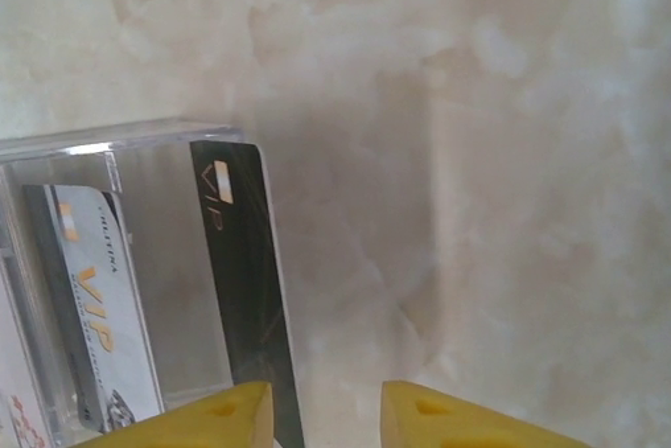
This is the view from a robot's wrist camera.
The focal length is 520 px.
Prompt: How far do I need to slide sideways to line up with the whitish VIP card at pixel (94, 311), in centimetres? No need to be exact. Leave out the unit. Positive means left.
Response: 7

Prompt: How far away along the pointing direction is the whitish VIP card at pixel (94, 311) from the gripper fingertips, in centimetres? No need to be exact. Leave out the unit.
Response: 5

